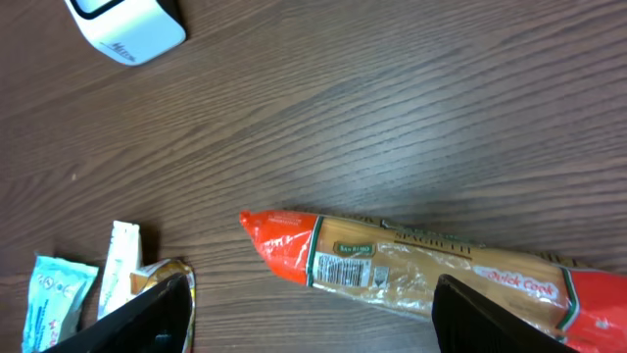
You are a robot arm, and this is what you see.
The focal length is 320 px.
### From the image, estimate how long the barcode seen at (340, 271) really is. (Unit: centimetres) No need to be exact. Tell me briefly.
Roughly 4 cm.

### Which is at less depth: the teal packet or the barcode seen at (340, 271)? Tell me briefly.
The barcode, I think.

